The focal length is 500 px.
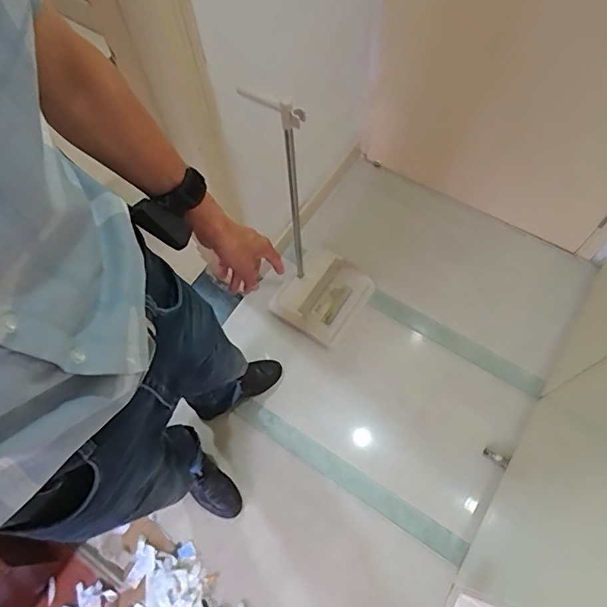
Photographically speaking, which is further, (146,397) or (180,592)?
(180,592)

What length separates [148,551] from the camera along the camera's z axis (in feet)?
4.251

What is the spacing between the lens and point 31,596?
1250mm

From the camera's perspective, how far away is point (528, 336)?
1.504 metres

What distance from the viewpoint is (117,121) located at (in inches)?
18.90

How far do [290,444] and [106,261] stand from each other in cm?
106.9

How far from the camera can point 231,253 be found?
65.6 centimetres

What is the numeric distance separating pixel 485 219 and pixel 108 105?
1457 millimetres

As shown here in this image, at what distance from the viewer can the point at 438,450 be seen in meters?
1.395

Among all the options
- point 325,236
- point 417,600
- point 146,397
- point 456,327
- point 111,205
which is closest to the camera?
point 111,205

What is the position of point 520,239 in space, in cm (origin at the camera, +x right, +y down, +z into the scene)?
(70.7, -20.7, 162.1)

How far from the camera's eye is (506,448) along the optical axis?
4.371 feet

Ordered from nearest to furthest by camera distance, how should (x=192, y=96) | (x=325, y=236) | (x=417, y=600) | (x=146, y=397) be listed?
(x=146, y=397) → (x=192, y=96) → (x=417, y=600) → (x=325, y=236)

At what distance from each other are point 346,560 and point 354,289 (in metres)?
0.764

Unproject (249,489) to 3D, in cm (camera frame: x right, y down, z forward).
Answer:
(-14.5, 50.3, 134.8)

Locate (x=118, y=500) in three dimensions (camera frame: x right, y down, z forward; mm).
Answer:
(-208, 221, 559)

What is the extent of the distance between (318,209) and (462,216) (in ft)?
1.637

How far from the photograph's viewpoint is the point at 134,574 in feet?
4.172

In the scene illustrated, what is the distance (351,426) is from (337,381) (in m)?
0.142

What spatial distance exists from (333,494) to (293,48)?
1236mm

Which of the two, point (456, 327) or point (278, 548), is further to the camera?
point (456, 327)

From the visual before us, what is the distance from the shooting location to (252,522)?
1.315m

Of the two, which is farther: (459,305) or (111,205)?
(459,305)
